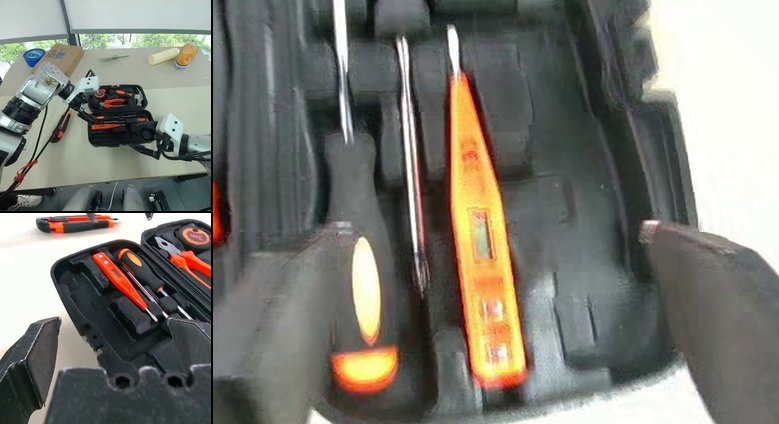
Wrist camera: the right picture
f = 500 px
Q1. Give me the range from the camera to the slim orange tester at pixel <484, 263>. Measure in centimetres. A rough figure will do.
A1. 16

